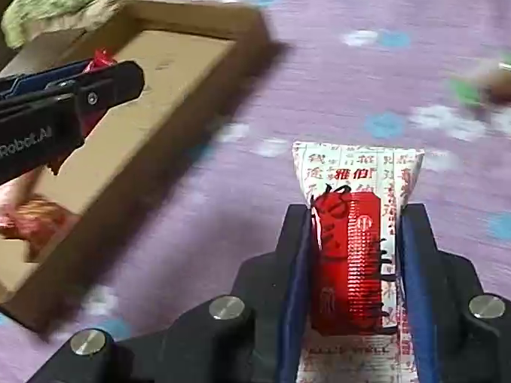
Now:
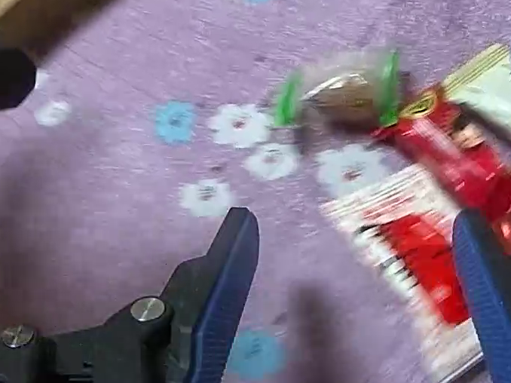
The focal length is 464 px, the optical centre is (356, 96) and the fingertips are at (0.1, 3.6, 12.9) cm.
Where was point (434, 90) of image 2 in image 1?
out of view
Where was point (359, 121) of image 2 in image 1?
[510, 93]
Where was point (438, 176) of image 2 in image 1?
out of view
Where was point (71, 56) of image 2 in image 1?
[263, 109]
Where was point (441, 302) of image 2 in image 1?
out of view
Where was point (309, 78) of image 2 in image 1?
[471, 78]
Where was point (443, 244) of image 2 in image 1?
out of view
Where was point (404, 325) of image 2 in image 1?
out of view
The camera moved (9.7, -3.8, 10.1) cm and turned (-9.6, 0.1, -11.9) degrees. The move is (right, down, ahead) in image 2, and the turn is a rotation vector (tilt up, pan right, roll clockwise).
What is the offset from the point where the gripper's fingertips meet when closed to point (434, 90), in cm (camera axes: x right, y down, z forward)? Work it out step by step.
In image 1: out of view, so can't triangulate
Depth ≈ 17.1 cm
Right of the camera = (x - centre x) × depth / focal length = (434 - 356) × 17.1 / 464 = 2.9 cm
Down from the camera = (y - centre y) × depth / focal length = (90 - 96) × 17.1 / 464 = -0.2 cm
From the fingertips = (right, down, depth) - fingertips = (2.9, -0.2, 17.1) - (0.1, 3.6, 12.9) = (2.8, -3.8, 4.2) cm
Between the fingers? no
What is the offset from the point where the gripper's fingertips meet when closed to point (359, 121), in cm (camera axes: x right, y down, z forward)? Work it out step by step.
In image 1: (510, 93)
Lens distortion: small
With the camera's turn undone = (510, 93) rotated by (9.6, -0.1, 11.9) degrees = (516, 47)
Shift in x = 516 - 359 = 157 px
Pixels from centre = 516 - 356 = 160 px
Depth = (focal length × move right - pixels from centre × move ahead) / shift = (464 × 9.7 - 160 × 10.1) / 157 = (4500.8 - 1616) / 157 = 2884.8 / 157 = 18.4 cm
Right of the camera = (x - centre x) × depth / focal length = (359 - 356) × 18.4 / 464 = 0.1 cm
Down from the camera = (y - centre y) × depth / focal length = (121 - 96) × 18.4 / 464 = 1.0 cm
From the fingertips = (right, down, depth) - fingertips = (0.1, 1.0, 18.4) - (0.1, 3.6, 12.9) = (0.0, -2.6, 5.5) cm
Between the fingers? no
